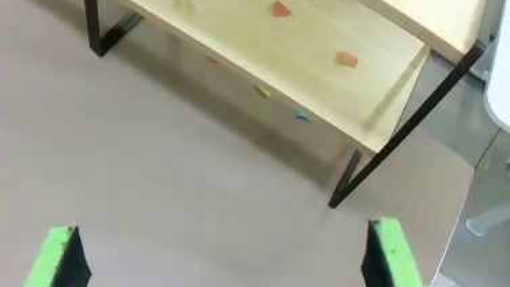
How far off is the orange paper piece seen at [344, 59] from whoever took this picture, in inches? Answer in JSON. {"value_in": 22.2}
